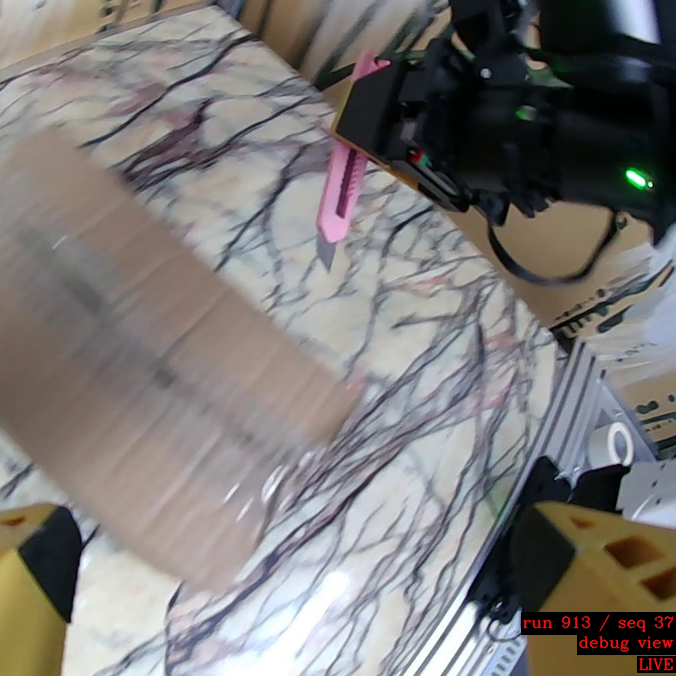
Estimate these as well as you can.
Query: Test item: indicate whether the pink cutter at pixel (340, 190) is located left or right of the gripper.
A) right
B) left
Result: A
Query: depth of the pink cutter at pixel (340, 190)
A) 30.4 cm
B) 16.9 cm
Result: A
